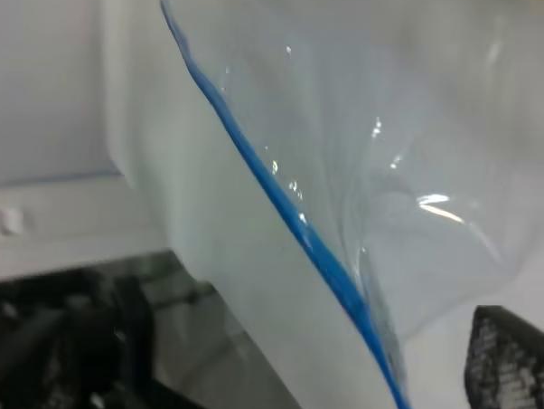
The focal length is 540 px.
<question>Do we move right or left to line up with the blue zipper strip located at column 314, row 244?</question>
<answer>right</answer>
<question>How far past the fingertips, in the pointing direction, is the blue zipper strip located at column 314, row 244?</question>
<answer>7.9 inches</answer>
